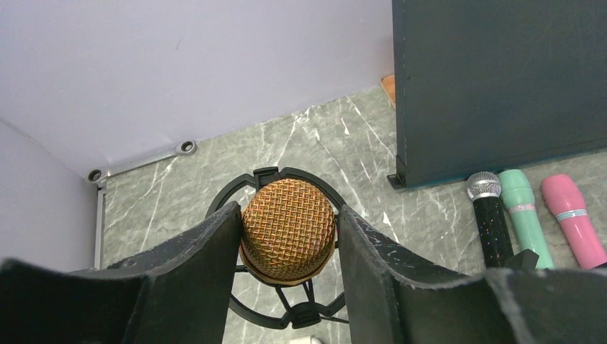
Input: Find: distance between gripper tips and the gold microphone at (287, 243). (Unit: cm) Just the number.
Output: 2.2
